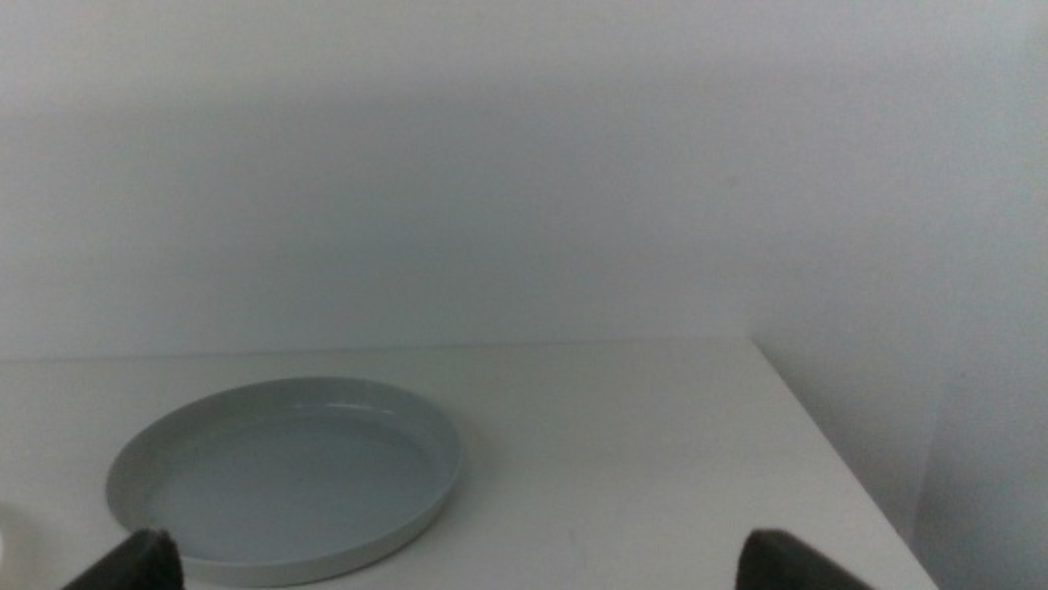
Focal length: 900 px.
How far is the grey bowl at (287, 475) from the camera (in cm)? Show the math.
Real size ≈ 18.3 cm
Opposite edges: (114, 517), (461, 447)
Size in the image = √((461 − 114)² + (517 − 447)²) = 354 px
Depth = focal length × real size / size in the image = 900 × 18.3 / 354 = 46.5 cm
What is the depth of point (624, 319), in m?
0.652
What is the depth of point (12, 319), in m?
0.666
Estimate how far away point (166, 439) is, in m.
0.516
